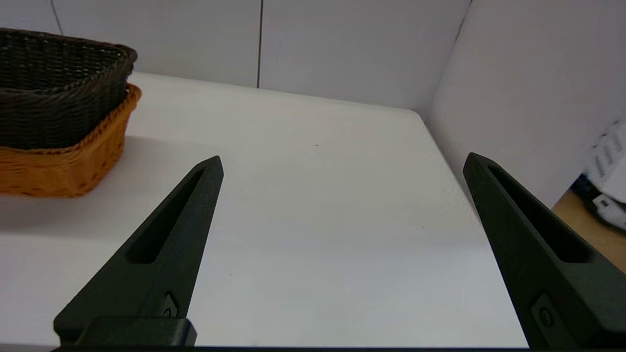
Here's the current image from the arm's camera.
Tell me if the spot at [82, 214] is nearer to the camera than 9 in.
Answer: Nope.
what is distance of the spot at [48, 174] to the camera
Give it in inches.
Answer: The camera is 12.9 in from the spot at [48, 174].
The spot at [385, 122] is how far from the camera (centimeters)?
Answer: Looks like 63.8 cm.
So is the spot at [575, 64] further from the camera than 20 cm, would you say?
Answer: Yep.
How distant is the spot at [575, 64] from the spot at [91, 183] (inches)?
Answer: Close to 22.7 in.
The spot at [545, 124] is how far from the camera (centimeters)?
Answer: The camera is 38.7 cm from the spot at [545, 124].
